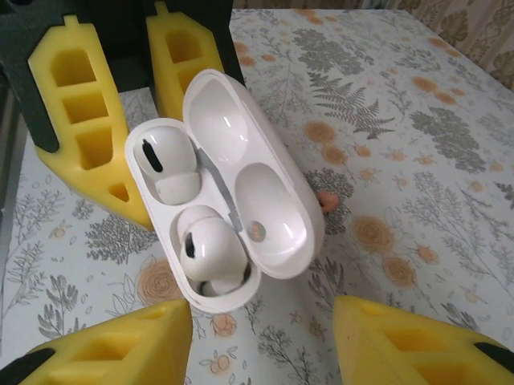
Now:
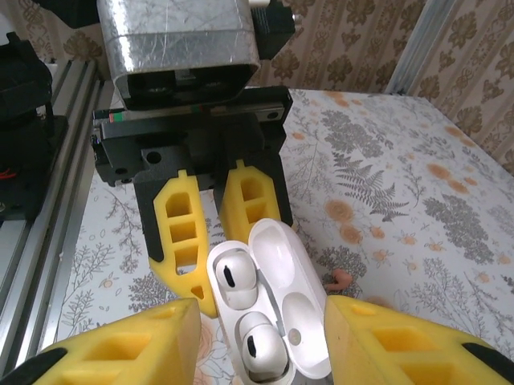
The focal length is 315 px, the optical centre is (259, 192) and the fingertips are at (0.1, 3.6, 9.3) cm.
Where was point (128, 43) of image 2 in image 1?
out of view
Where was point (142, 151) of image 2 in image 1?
out of view
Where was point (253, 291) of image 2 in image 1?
[192, 177]
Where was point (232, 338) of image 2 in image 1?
[167, 243]
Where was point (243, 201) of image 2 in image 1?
[173, 64]
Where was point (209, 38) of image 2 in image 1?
out of view
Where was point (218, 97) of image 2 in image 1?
out of view
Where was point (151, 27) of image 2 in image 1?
out of view
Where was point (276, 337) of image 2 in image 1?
[228, 232]
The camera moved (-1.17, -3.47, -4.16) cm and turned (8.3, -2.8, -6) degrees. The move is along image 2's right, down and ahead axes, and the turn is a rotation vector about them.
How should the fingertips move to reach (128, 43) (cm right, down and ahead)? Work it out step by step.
In image 1: out of view, so can't triangulate
Estimated depth ≈ 9.2 cm
Right of the camera = (x - centre x) × depth / focal length = (128 - 259) × 9.2 / 315 = -3.8 cm
Down from the camera = (y - centre y) × depth / focal length = (43 - 192) × 9.2 / 315 = -4.4 cm
Offset = (right, down, depth) - fingertips = (-3.8, -4.4, 9.2) - (0.1, 3.6, 9.3) = (-3.9, -8.0, -0.1) cm
Would the fingertips close on that exact spot? no
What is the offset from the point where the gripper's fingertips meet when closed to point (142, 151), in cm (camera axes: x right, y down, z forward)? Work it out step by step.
In image 1: out of view, so can't triangulate
Estimated depth ≈ 13.7 cm
Right of the camera = (x - centre x) × depth / focal length = (142 - 259) × 13.7 / 315 = -5.1 cm
Down from the camera = (y - centre y) × depth / focal length = (151 - 192) × 13.7 / 315 = -1.8 cm
Offset = (right, down, depth) - fingertips = (-5.1, -1.8, 13.7) - (0.1, 3.6, 9.3) = (-5.2, -5.4, 4.4) cm
Would the fingertips close on that exact spot? no
